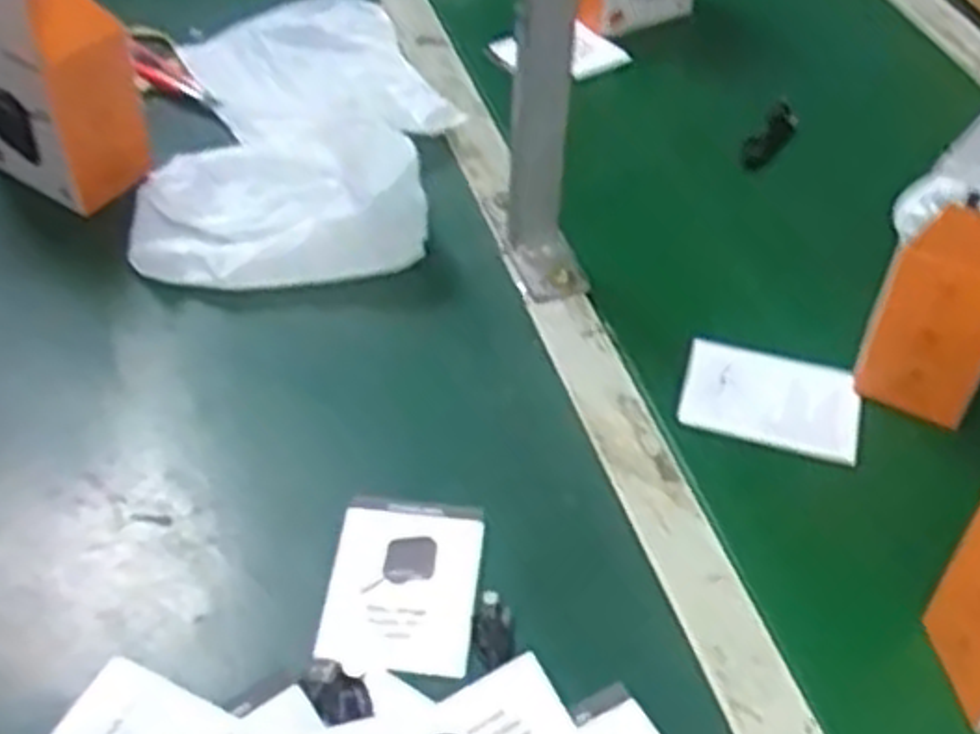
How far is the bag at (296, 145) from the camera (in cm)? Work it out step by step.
Edges: (136, 197), (427, 197)
Actual size ≈ 20.0 cm
Size in the image = 427 - 136 = 291 px
Focal length ≈ 1170 px
Depth = focal length × actual size / size in the image = 1170 × 20.0 / 291 = 80.4 cm
